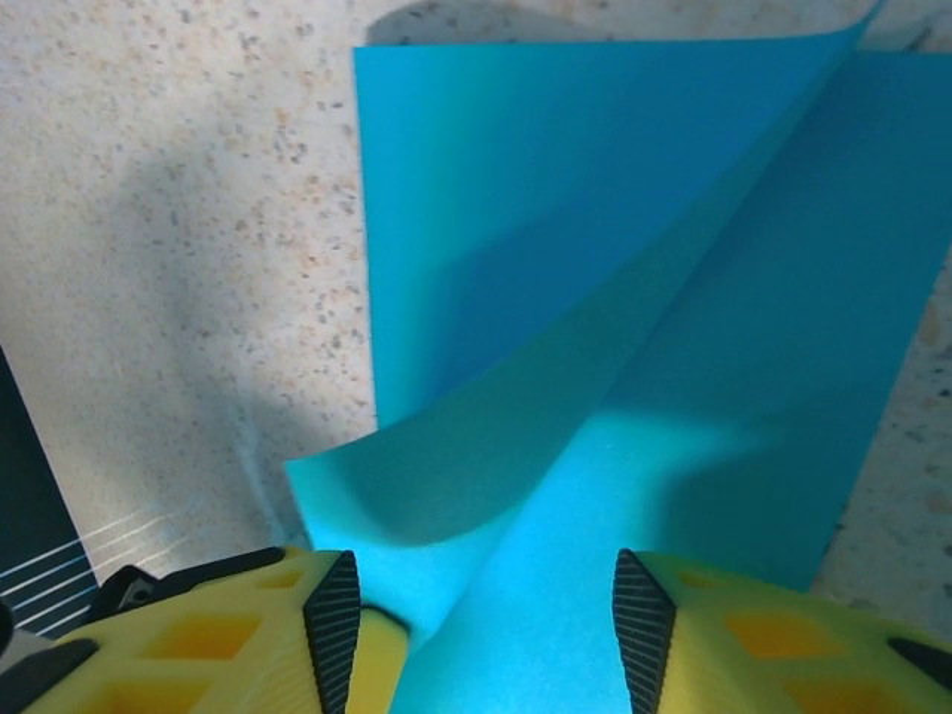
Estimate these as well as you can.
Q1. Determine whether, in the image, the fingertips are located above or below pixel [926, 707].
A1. Above

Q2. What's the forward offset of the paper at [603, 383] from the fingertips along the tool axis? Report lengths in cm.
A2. About 1.4 centimetres

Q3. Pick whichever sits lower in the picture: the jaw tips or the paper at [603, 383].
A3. The jaw tips

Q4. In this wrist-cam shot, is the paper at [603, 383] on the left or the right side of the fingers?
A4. Right

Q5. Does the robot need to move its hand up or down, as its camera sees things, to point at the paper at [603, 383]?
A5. Up

